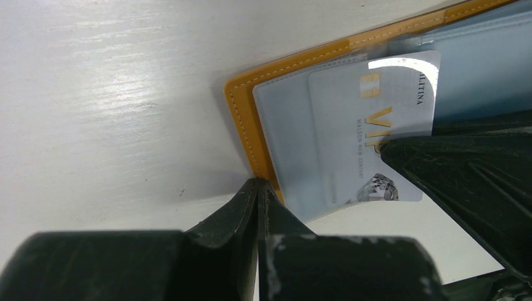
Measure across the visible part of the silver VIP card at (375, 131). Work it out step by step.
Physical span: about 5.5 cm
Edge pixels: (316, 139), (431, 124)
Span in pixels = sqrt((431 - 316)^2 + (139 - 124)^2) = 116 px
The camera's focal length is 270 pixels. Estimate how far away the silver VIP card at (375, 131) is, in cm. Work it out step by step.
Depth = focal length * physical span / span in pixels = 270 * 5.5 / 116 = 12.8 cm
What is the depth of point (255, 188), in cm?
12.5
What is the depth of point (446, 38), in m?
0.119
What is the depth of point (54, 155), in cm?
11.8
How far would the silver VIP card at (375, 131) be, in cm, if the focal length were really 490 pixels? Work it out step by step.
Depth = focal length * physical span / span in pixels = 490 * 5.5 / 116 = 23.2 cm
